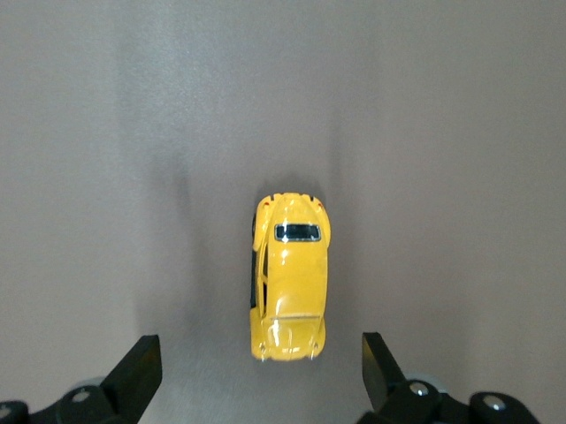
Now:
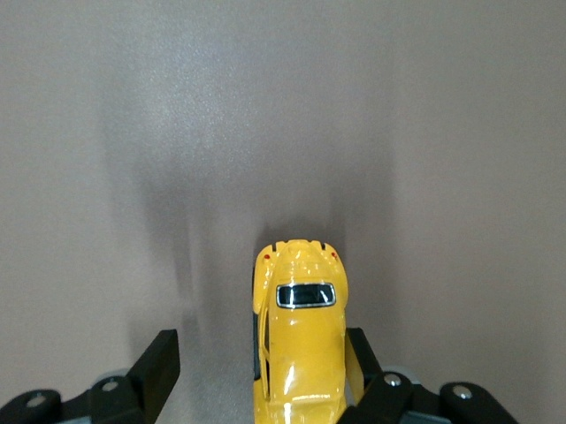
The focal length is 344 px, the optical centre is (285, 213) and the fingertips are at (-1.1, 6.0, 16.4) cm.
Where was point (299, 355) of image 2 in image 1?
[290, 278]
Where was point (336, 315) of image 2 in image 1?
[320, 249]
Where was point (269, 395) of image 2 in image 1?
[265, 313]
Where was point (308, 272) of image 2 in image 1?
[299, 215]
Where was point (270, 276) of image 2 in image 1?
[269, 218]
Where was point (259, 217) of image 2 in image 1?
[259, 175]
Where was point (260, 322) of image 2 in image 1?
[259, 257]
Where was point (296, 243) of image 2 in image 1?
[290, 195]
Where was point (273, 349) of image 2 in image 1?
[270, 273]
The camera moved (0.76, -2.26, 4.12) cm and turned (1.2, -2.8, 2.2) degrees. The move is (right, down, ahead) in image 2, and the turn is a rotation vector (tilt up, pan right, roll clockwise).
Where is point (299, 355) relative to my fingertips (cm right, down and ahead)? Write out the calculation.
In image 1: (290, 278)
Lens distortion: small
Without the rotation = (290, 278) rotated by (-1.2, 2.8, -2.2) degrees = (310, 285)
Parallax in y = 285 - 355 = -70 px
Pixels from centre = 285 - 213 = 72 px
Depth = (focal length · move down - pixels from centre · move ahead) / parallax = (344 · (-2.26) - 72 · 4.12) / (-70) = (-777.44 - 296.64) / (-70) = -1074.08 / (-70) = 15.3 cm
Right of the camera = (x - centre x) · depth / focal length = (299 - 285) · 15.3 / 344 = 0.6 cm
Down from the camera = (y - centre y) · depth / focal length = (355 - 213) · 15.3 / 344 = 6.3 cm
From the fingertips = (right, down, depth) - fingertips = (0.6, 6.3, 15.3) - (-1.1, 6.0, 16.4) = (1.7, 0.3, -1.1) cm
Is that point where the fingertips would close? yes
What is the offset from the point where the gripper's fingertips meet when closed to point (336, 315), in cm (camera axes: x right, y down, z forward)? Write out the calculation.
In image 1: (320, 249)
Lens distortion: small
Without the rotation = (320, 249) rotated by (-1.2, 2.8, -2.2) degrees = (339, 255)
Parallax in y = 255 - 315 = -60 px
Pixels from centre = 255 - 213 = 42 px
Depth = (focal length · move down - pixels from centre · move ahead) / parallax = (344 · (-2.26) - 42 · 4.12) / (-60) = (-777.44 - 173.04) / (-60) = -950.48 / (-60) = 15.8 cm
Right of the camera = (x - centre x) · depth / focal length = (336 - 285) · 15.8 / 344 = 2.3 cm
Down from the camera = (y - centre y) · depth / focal length = (315 - 213) · 15.8 / 344 = 4.7 cm
From the fingertips = (right, down, depth) - fingertips = (2.3, 4.7, 15.8) - (-1.1, 6.0, 16.4) = (3.4, -1.3, -0.6) cm
Is that point where the fingertips would close? maybe
